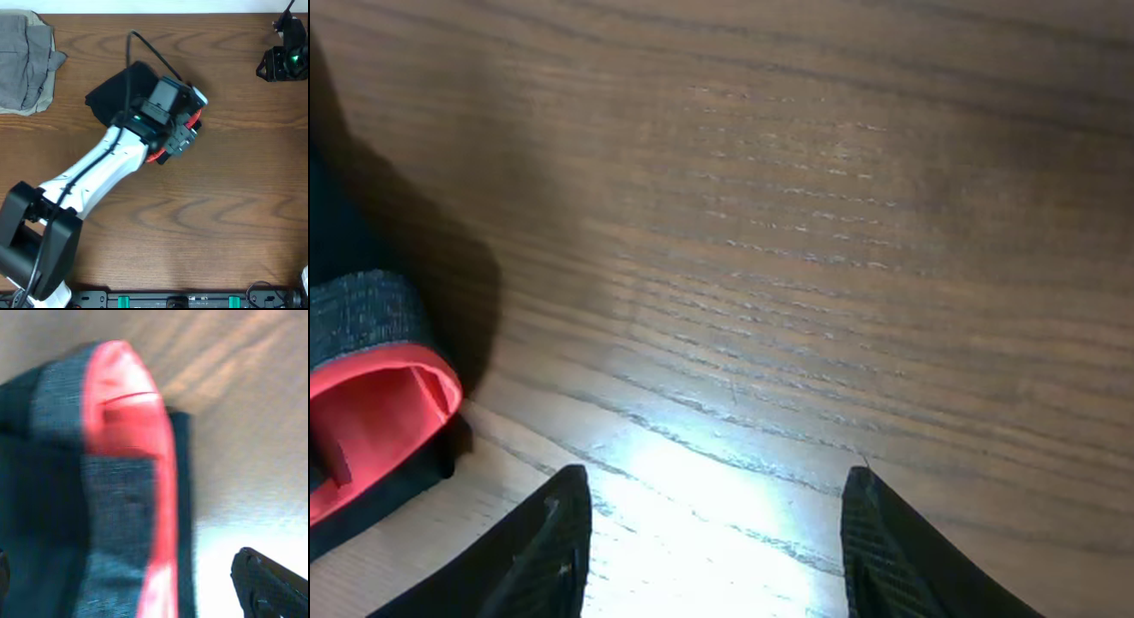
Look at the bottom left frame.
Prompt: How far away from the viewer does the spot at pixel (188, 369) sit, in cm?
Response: The spot at pixel (188, 369) sits about 19.7 cm away.

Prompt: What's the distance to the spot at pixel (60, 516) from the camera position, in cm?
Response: I'd say 16.1 cm.

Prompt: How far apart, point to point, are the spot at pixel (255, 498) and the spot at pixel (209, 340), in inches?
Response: Roughly 4.4 in in a straight line.

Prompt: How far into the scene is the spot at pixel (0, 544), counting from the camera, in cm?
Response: It's about 16.5 cm away.

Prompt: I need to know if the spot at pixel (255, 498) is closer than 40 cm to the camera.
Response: yep

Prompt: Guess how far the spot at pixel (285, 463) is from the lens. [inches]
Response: It's roughly 7.3 in from the lens.

